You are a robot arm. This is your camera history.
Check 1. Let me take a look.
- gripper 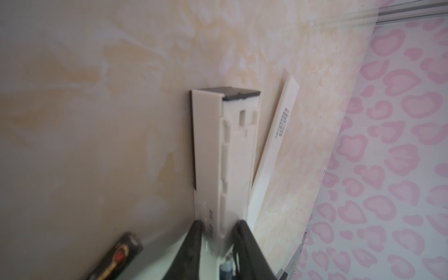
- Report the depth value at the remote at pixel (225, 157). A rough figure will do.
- Roughly 69 millimetres
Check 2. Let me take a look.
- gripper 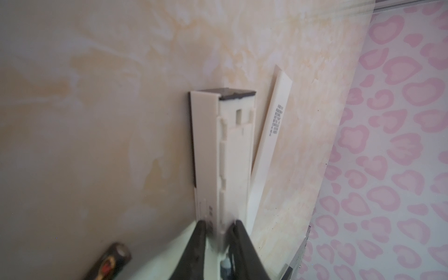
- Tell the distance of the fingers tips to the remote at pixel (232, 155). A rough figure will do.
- Roughly 49 millimetres
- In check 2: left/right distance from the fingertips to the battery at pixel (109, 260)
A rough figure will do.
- 42 millimetres to the left
